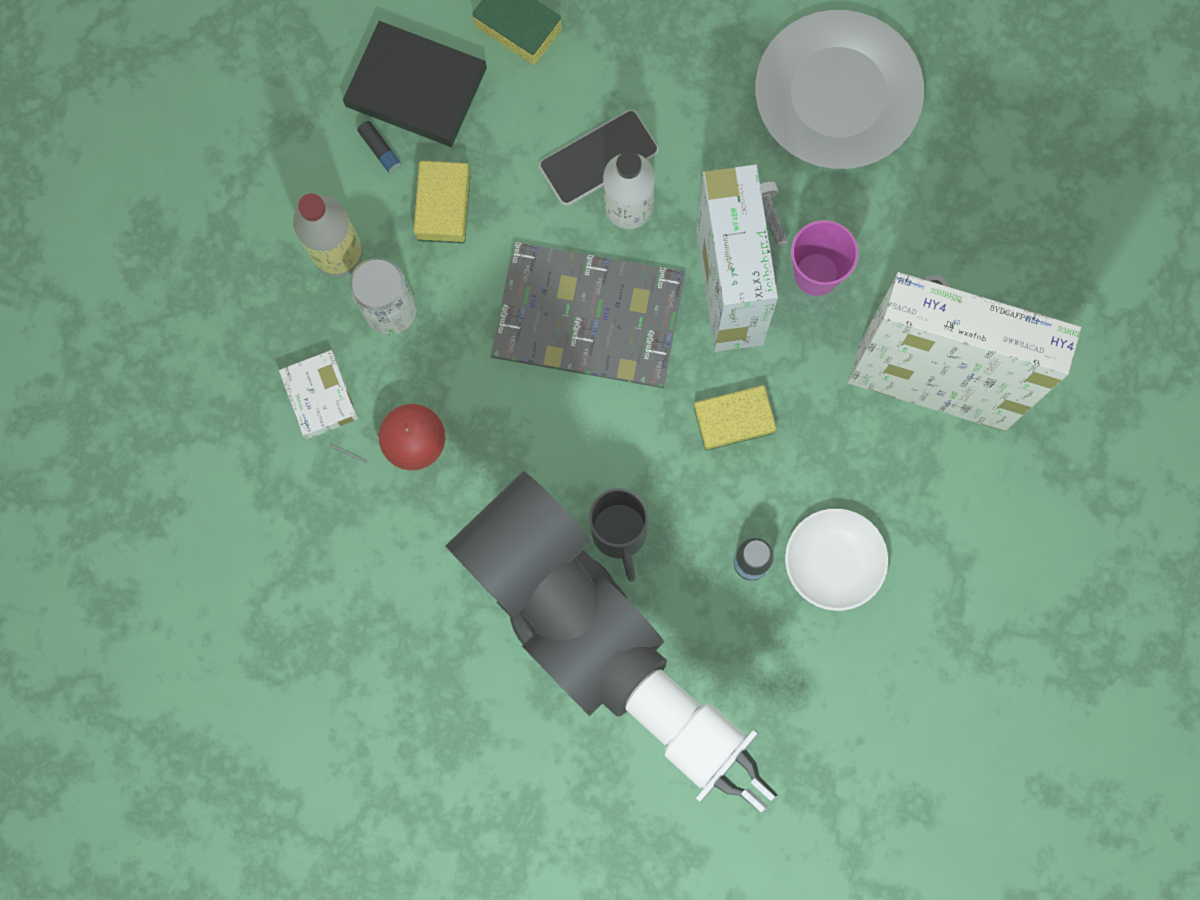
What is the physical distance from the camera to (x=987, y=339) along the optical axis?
1799 mm

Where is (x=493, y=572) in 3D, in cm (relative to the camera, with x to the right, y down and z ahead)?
(-10.6, 12.2, 169.3)

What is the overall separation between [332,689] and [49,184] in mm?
746

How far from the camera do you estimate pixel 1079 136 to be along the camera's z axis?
7.106ft

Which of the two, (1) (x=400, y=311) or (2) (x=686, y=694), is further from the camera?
(1) (x=400, y=311)

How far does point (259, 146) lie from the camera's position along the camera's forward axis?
2184 millimetres

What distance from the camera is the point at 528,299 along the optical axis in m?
2.13

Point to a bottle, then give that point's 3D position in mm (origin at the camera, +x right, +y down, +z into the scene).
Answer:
(753, 559), at (178, 127, 1981)

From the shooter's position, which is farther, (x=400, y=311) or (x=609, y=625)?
(x=400, y=311)

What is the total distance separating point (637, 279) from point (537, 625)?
1.830ft

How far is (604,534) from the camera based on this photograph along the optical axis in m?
2.08

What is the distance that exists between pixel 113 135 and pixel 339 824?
0.92m

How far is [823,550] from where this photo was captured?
2071mm

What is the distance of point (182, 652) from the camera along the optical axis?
2.07m

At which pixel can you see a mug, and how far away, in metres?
(619,526), 2.081 metres

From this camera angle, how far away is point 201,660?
81.30 inches

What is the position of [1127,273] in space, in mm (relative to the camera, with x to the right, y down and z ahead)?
(660, -221, 2132)

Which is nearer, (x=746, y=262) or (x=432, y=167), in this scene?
(x=746, y=262)

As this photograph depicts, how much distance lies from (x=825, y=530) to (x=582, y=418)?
328mm
